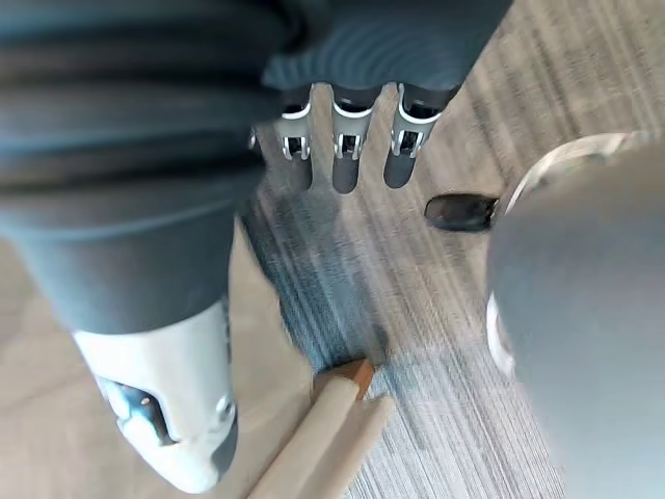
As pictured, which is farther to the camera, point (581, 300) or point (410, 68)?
point (581, 300)

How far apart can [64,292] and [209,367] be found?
0.113ft

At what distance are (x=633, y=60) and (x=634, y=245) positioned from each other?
1.954ft

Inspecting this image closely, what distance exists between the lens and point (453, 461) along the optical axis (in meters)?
0.671

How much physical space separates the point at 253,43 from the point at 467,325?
2.161 ft

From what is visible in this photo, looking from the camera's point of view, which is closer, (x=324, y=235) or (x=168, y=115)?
(x=168, y=115)

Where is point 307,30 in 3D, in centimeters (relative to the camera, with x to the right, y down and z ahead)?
(-0.3, -4.2, 5.7)

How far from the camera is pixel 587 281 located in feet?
0.465

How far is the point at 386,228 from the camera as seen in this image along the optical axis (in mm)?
640

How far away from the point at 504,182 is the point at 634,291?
1.663ft

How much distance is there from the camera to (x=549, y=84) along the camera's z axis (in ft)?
1.714

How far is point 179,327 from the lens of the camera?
67mm

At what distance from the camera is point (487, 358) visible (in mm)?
617

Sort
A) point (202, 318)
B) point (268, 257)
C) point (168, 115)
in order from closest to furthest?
point (168, 115), point (202, 318), point (268, 257)

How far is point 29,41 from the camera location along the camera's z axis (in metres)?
0.038

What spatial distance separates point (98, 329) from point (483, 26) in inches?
4.01

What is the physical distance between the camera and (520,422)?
2.023 ft

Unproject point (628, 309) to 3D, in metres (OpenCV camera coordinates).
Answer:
(0.122, 0.019, 0.125)

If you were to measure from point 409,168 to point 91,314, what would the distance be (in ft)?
0.477

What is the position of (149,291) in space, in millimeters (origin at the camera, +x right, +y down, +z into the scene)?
(-34, 6, 60)

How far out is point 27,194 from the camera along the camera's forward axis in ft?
0.156

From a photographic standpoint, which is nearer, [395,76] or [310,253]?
[395,76]

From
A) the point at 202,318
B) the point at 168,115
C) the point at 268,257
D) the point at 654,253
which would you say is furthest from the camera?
the point at 268,257
